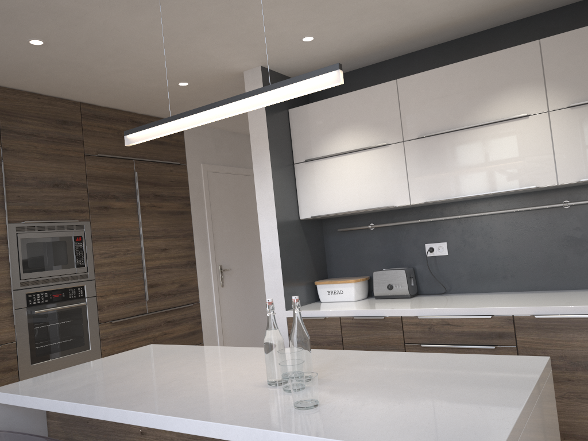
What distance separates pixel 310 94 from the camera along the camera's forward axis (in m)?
3.92

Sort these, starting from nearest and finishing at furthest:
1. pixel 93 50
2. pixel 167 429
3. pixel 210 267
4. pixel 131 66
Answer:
pixel 167 429 → pixel 93 50 → pixel 131 66 → pixel 210 267

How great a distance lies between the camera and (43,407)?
1721 millimetres

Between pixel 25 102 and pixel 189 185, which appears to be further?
pixel 189 185

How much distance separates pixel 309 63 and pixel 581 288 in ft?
7.24

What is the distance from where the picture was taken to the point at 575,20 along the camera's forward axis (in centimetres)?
294

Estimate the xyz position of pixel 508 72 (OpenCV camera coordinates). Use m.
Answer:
(1.20, -0.83, 2.84)

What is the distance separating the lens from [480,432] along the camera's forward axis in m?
1.07

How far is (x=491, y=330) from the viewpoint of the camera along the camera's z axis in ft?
8.68

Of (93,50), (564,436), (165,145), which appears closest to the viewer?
(564,436)

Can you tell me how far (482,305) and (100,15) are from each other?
8.09ft

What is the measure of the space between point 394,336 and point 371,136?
127 cm

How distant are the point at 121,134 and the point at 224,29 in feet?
5.39

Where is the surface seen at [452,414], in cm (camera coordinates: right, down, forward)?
(37, 45, 118)

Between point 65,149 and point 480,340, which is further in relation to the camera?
point 65,149

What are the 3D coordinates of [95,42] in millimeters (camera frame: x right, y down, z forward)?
(-1096, -982, 2805)

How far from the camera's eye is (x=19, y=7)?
7.73 ft

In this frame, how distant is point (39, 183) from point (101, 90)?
30.6 inches

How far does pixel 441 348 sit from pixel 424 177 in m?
1.02

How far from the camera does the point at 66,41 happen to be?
2762mm

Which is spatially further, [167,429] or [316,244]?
[316,244]

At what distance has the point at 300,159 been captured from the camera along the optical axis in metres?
3.60

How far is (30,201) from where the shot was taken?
3.39 meters
